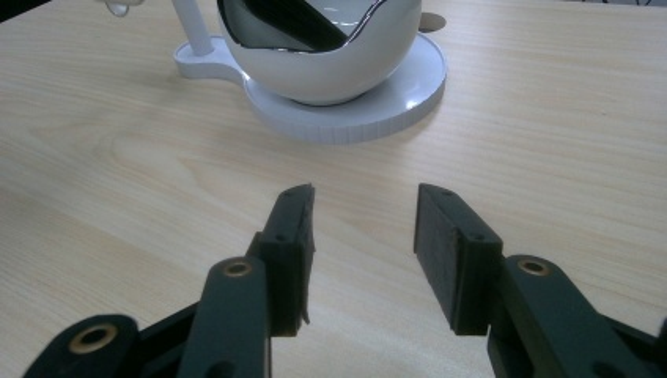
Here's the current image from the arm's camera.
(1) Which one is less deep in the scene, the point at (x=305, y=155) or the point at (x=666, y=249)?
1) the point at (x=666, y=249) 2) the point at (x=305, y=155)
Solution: 1
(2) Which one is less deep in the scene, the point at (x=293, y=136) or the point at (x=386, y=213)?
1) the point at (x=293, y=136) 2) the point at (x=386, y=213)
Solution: 2
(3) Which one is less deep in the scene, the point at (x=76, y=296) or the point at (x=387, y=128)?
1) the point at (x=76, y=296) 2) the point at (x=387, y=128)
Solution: 1
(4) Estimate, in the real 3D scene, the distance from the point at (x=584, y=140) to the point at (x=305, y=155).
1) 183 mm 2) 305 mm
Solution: 1
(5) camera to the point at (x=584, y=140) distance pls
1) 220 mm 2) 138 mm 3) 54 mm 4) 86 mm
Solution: 1
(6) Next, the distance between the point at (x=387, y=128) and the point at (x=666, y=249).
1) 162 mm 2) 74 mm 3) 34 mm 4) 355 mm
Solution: 1
